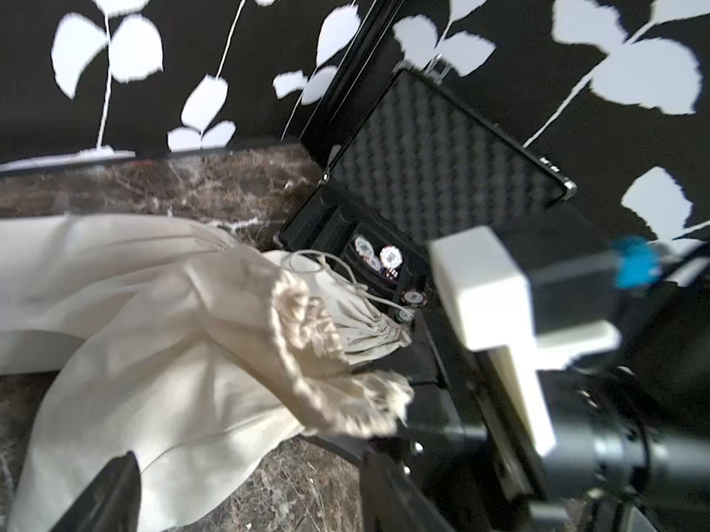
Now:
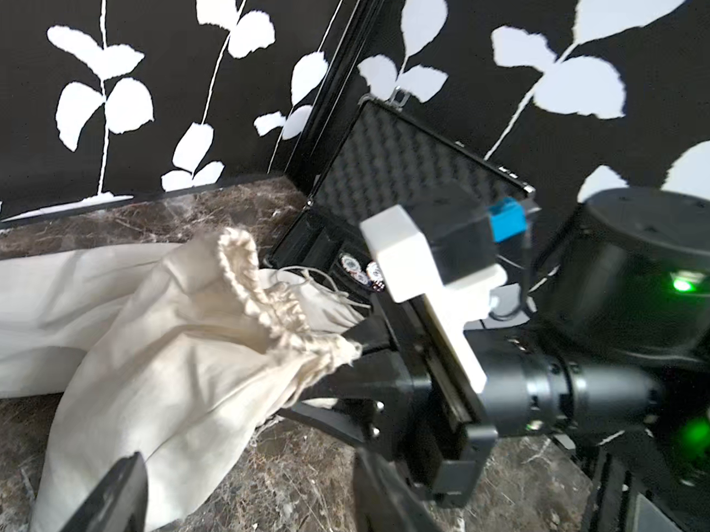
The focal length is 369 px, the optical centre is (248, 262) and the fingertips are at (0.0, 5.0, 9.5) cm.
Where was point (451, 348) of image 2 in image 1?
[520, 404]
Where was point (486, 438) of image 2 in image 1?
[552, 518]
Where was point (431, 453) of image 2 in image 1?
[474, 513]
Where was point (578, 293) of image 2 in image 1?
[684, 355]
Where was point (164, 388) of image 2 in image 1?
[172, 398]
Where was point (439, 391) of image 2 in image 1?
[492, 442]
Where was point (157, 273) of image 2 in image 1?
[173, 277]
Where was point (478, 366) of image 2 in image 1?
[549, 428]
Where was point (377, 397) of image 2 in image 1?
[418, 439]
